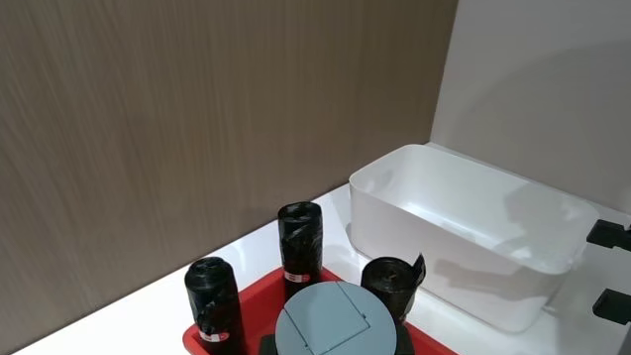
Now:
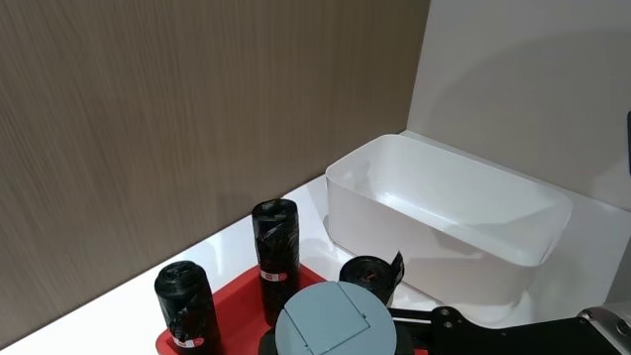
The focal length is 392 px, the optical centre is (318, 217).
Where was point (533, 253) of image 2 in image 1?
[557, 261]
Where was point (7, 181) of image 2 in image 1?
[52, 180]
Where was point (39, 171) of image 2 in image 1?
[81, 171]
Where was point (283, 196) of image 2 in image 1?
[307, 203]
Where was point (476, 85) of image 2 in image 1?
[501, 97]
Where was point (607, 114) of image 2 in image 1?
out of view
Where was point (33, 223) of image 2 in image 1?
[73, 220]
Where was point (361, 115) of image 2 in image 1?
[384, 125]
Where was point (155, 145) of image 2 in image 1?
[186, 149]
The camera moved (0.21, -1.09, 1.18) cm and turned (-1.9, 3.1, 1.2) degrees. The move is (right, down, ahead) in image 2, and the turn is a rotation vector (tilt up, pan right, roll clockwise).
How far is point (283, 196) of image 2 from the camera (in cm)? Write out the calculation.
Match in image 1: (307, 203)
Lens distortion: small
Without the rotation = (307, 203) rotated by (1.9, -3.1, -1.2) degrees = (285, 190)
Disparity in y = 190 - 196 = -6 px, too small to triangulate
Depth: about 70.3 cm
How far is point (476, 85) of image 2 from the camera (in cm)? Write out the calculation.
Match in image 1: (501, 97)
Lens distortion: small
Without the rotation = (501, 97) rotated by (1.9, -3.1, -1.2) degrees = (475, 82)
Disparity in y = 82 - 85 = -3 px, too small to triangulate
Depth: about 78.7 cm
